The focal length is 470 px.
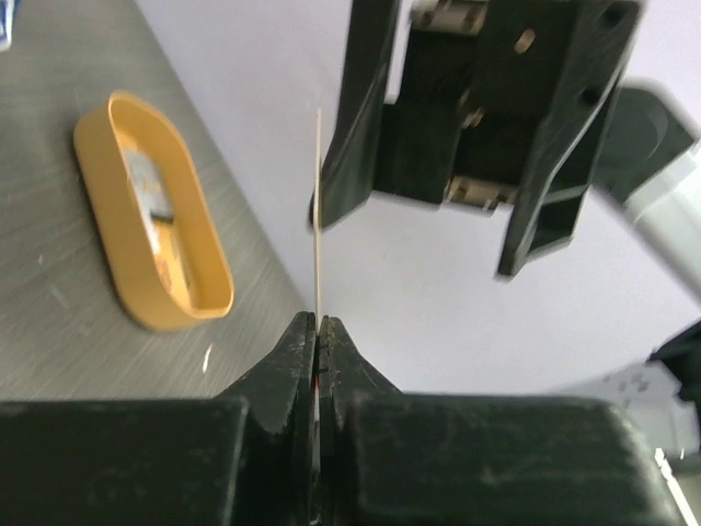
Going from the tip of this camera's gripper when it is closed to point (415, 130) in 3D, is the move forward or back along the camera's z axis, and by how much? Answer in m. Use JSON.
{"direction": "forward", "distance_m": 0.092}

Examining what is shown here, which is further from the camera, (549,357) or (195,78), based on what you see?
(549,357)

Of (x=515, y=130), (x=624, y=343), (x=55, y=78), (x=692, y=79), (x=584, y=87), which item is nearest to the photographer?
(x=584, y=87)

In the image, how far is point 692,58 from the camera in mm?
542

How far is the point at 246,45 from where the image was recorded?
590 mm

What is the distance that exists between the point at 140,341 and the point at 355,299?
0.425 metres

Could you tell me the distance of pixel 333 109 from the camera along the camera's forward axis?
61.5 centimetres

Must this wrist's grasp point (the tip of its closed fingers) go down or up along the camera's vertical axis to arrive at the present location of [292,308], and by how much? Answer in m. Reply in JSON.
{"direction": "down", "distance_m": 0.043}

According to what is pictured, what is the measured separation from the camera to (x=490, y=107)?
0.225 meters

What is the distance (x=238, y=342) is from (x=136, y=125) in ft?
0.728

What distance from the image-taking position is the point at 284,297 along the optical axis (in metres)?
0.633

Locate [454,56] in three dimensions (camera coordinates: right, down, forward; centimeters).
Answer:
(5.0, -10.0, 23.1)

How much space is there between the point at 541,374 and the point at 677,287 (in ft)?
0.736

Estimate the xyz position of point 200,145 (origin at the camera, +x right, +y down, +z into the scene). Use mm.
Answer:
(-186, -146, 576)

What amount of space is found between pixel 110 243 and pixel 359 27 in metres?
0.227

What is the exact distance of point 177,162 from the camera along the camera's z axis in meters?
0.430

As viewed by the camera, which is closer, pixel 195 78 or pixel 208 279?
pixel 208 279

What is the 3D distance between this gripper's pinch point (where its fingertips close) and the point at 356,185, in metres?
0.094

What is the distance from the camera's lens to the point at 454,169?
248 millimetres

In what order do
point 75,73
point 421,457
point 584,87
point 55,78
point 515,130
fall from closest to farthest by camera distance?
1. point 421,457
2. point 584,87
3. point 515,130
4. point 55,78
5. point 75,73

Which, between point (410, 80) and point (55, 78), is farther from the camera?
point (55, 78)

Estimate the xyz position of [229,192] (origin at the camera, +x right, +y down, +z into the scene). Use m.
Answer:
(-0.156, -0.091, 0.600)

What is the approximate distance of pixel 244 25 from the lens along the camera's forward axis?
1.908ft

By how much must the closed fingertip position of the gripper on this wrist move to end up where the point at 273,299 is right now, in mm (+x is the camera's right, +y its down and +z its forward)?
(-87, 27, 443)

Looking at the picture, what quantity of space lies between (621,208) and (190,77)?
52.3 cm

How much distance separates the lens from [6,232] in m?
0.265

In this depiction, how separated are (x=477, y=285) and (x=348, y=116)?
548mm
